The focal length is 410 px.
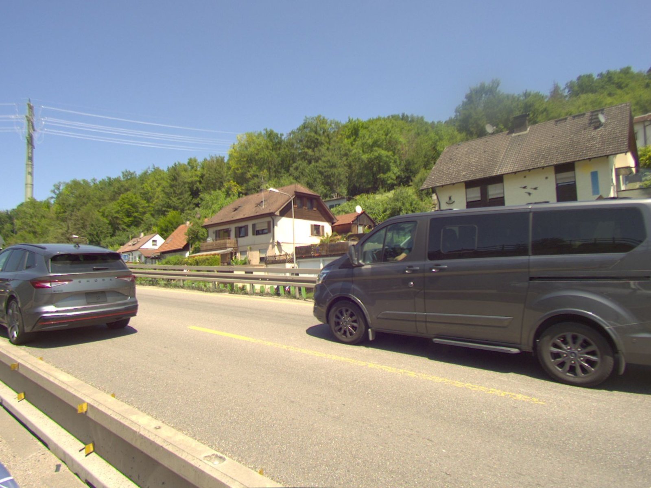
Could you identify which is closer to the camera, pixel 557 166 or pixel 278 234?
pixel 557 166

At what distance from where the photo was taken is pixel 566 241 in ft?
15.2

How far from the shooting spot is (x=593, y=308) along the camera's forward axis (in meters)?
4.42

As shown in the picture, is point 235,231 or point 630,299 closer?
point 630,299

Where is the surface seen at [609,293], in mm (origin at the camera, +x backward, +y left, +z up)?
(-4333, -2833, -479)

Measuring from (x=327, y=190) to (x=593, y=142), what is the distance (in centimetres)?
4958

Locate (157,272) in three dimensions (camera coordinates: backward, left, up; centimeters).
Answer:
(-550, 235, -39)

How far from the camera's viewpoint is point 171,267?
19.4 feet

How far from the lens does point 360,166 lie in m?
78.2

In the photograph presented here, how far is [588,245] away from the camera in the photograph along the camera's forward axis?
445 centimetres

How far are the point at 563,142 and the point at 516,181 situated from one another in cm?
413

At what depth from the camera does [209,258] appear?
4237cm

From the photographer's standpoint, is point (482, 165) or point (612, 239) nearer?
point (612, 239)

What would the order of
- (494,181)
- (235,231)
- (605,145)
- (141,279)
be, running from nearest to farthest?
(141,279)
(605,145)
(494,181)
(235,231)

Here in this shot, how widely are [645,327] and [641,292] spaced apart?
33 cm

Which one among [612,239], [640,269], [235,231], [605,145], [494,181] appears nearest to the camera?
[640,269]

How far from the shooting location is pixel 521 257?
490 centimetres

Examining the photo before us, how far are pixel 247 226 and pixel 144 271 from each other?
3837 centimetres

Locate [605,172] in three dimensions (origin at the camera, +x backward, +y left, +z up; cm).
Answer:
(-2899, -1873, 468)

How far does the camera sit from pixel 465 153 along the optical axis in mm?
38333

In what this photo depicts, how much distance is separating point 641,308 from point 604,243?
2.25ft

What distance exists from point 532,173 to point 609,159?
4.57m

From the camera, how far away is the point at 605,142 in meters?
29.5
